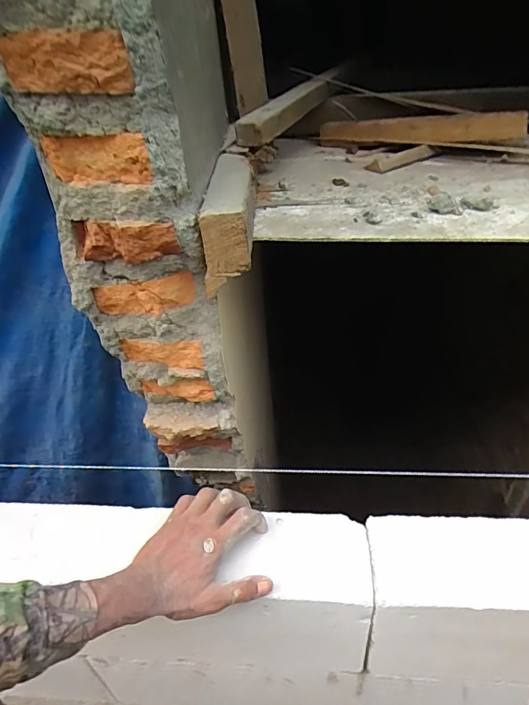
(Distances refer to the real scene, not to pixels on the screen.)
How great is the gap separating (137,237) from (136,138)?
0.273ft

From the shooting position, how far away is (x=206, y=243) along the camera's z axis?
1.336 feet

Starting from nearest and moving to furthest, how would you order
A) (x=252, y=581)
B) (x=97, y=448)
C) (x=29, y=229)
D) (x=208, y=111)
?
(x=252, y=581) < (x=208, y=111) < (x=29, y=229) < (x=97, y=448)

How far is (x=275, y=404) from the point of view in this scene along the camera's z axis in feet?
5.32

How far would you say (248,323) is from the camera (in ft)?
3.88

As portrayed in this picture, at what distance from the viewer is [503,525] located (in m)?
0.51

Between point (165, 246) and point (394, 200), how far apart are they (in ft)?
1.04

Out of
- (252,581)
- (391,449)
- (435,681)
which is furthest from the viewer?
(391,449)

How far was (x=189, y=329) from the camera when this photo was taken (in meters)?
0.50

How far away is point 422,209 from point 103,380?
30.66 inches

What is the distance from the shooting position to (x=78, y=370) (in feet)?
3.32

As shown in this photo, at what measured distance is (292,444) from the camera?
5.547 ft

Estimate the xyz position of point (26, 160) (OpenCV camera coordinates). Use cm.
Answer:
(-36.6, -29.6, 69.9)

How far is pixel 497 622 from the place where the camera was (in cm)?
45.6

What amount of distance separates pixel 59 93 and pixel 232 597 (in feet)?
1.52

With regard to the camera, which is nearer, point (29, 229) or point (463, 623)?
point (463, 623)

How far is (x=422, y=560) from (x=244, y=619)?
0.663ft

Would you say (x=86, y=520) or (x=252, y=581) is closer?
(x=252, y=581)

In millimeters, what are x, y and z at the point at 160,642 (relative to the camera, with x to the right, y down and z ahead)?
(-129, 359, 563)

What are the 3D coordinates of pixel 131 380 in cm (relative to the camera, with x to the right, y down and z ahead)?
(-16.9, 3.5, 57.6)

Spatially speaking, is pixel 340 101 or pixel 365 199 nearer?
pixel 365 199

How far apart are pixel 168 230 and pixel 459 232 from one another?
1.040 ft

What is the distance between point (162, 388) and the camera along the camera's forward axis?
57.3 centimetres
